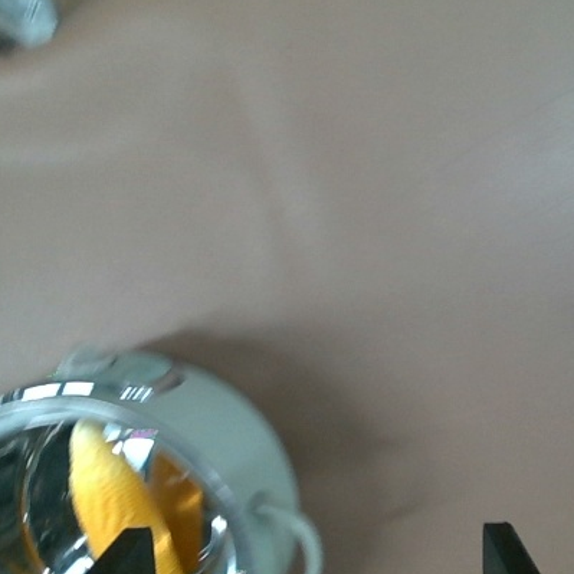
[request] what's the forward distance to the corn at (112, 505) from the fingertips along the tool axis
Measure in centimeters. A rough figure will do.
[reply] 19 centimeters
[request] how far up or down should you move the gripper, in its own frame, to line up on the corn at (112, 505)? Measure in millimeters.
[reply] down 78 millimeters
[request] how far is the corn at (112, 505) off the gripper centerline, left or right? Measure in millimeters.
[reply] left 149 millimeters
